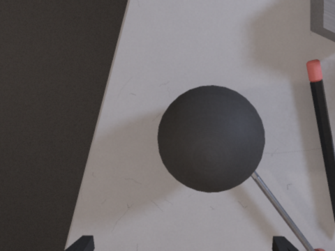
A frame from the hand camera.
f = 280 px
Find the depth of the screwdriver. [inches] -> 6.9
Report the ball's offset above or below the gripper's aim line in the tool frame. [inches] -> 1.4 up
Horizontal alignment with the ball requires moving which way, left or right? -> right
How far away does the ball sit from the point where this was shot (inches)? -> 4.7
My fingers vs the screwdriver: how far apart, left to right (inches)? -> 2.4 to the right
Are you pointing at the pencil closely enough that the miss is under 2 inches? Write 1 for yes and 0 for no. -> 0
